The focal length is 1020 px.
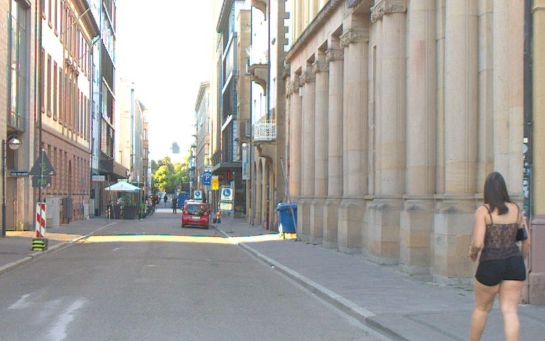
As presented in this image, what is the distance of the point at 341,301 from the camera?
15500mm

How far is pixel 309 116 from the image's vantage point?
3805cm

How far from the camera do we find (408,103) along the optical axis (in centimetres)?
2380

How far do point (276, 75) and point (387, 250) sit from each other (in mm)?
27068

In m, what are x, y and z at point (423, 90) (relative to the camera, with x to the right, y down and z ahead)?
(3.06, -1.55, 20.93)

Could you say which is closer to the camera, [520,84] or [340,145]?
[520,84]

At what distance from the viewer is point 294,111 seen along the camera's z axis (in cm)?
4181

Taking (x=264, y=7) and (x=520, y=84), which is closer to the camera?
(x=520, y=84)

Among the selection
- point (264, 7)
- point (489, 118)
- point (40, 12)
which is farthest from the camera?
point (264, 7)

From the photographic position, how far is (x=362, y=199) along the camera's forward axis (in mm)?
28141

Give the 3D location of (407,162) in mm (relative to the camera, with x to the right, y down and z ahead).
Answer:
(3120, -162, 23780)

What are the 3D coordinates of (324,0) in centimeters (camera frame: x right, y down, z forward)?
(176, -548, 3478)

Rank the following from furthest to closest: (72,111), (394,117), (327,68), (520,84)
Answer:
(72,111)
(327,68)
(394,117)
(520,84)

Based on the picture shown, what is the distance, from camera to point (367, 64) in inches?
1116

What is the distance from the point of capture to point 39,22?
155 feet

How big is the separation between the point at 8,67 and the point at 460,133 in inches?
961

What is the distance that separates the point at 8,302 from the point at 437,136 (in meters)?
9.84

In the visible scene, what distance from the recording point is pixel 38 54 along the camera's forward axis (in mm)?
47152

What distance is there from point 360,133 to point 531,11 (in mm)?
13966

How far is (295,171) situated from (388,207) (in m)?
18.1

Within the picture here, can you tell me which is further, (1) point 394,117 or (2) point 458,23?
(1) point 394,117

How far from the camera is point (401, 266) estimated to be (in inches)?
831

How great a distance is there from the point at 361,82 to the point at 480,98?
10248 mm
